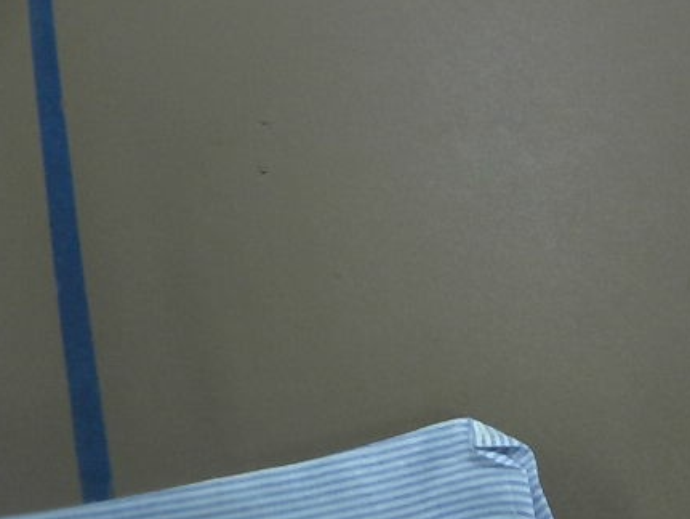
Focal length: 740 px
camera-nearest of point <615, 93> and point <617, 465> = point <617, 465>
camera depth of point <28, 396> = 0.247 m
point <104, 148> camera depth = 0.286 m
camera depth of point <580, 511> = 0.207 m
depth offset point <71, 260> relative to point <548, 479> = 0.055 m
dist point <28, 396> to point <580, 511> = 0.178 m
